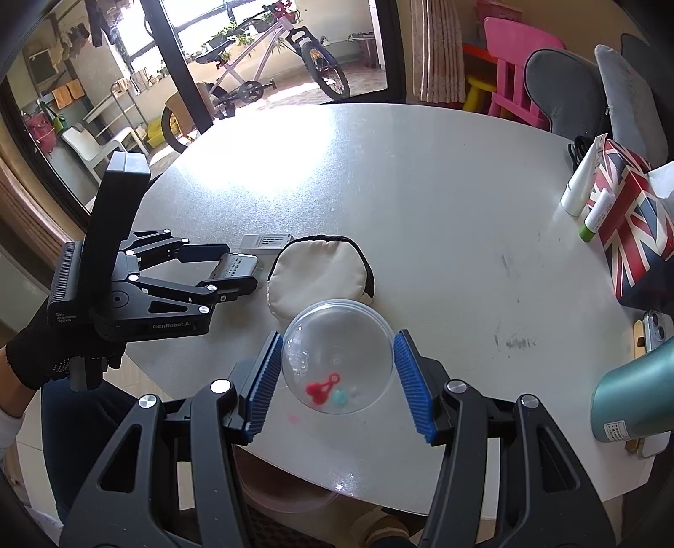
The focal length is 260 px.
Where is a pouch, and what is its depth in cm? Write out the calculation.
Location: (316, 270)
Opposite edges: (267, 293), (366, 260)
Span in the image = sqrt((366 - 267)^2 + (293 - 260)^2) = 104 px
Real span ≈ 8.3 cm
Distance from the camera = focal length * real span / span in the image = 260 * 8.3 / 104 = 20.8 cm
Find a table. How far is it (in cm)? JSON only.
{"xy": [421, 190], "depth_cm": 26.1}
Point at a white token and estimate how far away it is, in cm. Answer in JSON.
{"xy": [238, 266], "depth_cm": 23.1}
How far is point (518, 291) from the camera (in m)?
0.18
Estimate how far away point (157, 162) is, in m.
1.68
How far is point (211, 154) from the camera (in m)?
0.43
